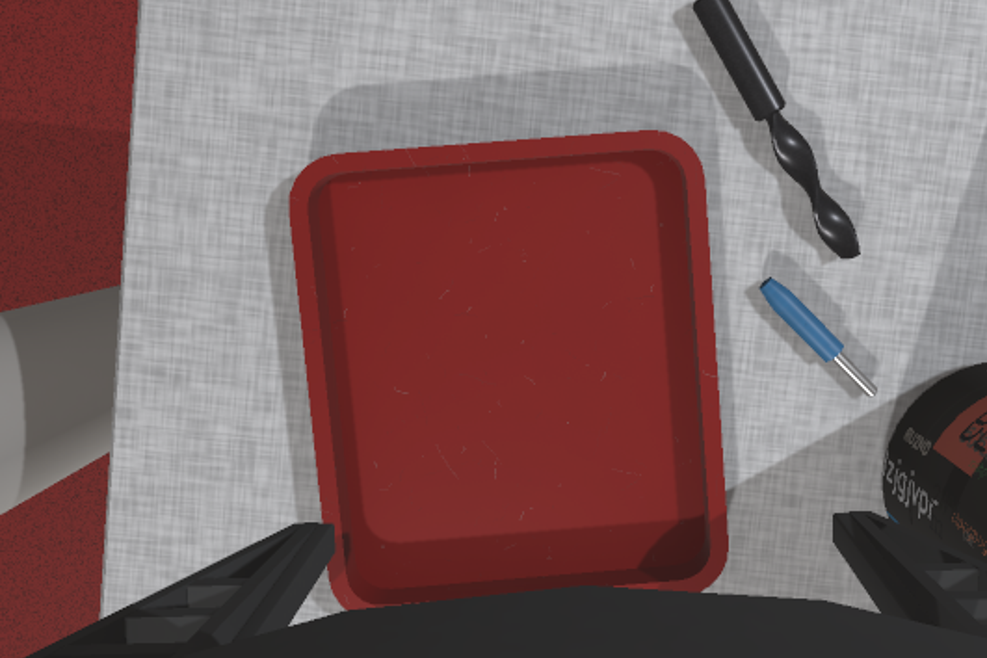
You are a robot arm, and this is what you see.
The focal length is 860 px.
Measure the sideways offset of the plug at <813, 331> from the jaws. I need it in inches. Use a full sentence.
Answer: The side offset from the fingertips to the plug at <813, 331> works out to 3in to the right.
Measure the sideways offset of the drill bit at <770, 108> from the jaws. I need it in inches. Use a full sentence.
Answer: The side offset from the fingertips to the drill bit at <770, 108> works out to 2in to the right.
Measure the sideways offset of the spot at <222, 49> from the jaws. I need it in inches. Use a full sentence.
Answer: The side offset from the fingertips to the spot at <222, 49> works out to 4in to the left.
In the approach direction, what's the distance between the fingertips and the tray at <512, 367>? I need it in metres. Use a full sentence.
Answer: The forward distance from the fingertips along the tool axis to the tray at <512, 367> is 0.13m.
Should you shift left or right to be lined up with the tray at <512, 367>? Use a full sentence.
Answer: Aligning the TCP with the tray at <512, 367> requires a shift to the left.
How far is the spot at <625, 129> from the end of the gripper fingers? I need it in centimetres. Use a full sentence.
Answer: Right now, the spot at <625, 129> is 15cm from the gripper tips.
